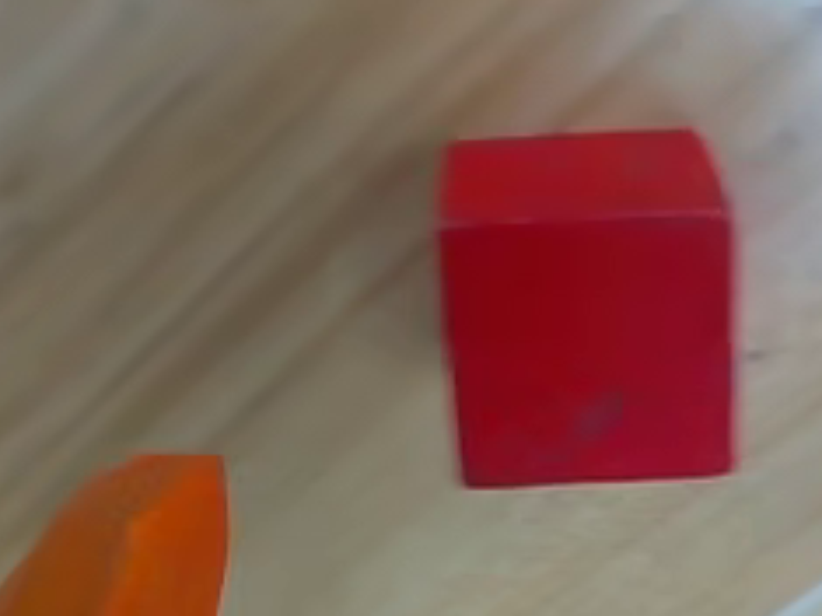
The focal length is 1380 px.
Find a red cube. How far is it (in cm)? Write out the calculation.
Position in the image: (589, 306)
Opposite edges: (442, 314), (736, 302)
Apparent size = √((736 - 442)² + (314 - 302)²) = 294 px
Physical size ≈ 3.9 cm
Distance from the camera = focal length × physical size / apparent size = 1380 × 3.9 / 294 = 18.3 cm
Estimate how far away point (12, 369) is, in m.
0.232
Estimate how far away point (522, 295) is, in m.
0.182
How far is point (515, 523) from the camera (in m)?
0.247
